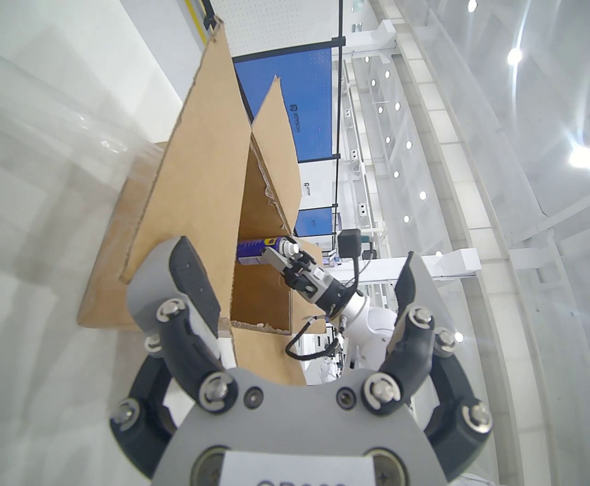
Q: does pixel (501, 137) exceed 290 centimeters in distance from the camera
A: yes
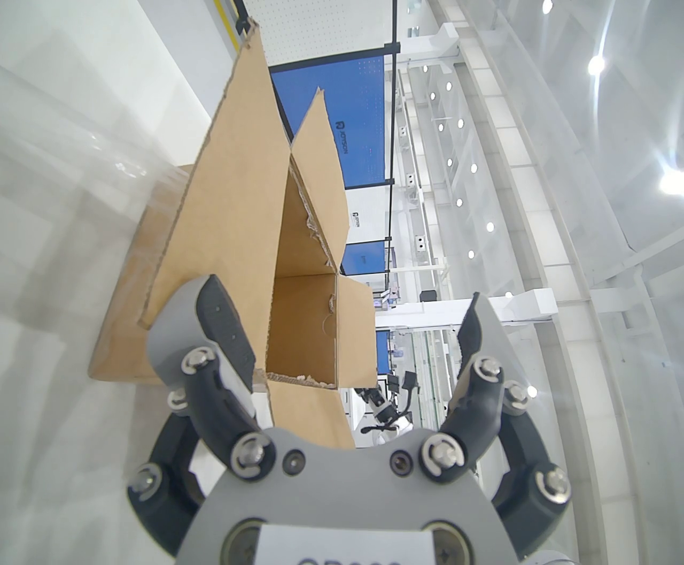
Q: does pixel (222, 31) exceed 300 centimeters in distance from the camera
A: no
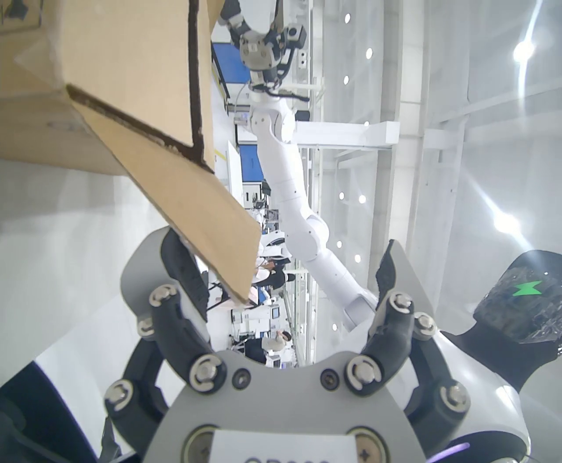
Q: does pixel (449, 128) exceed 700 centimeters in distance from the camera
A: no
